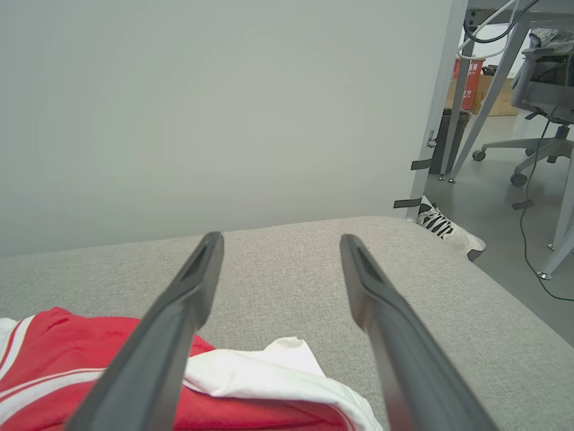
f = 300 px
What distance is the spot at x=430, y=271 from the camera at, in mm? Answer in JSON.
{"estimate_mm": 350}
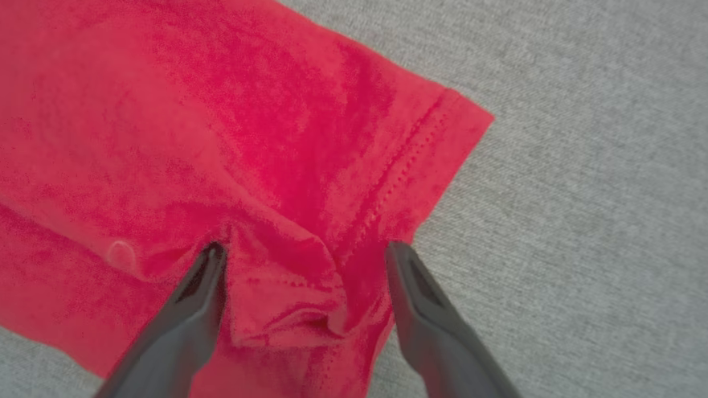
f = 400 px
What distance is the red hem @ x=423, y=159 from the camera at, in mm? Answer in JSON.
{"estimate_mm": 124}
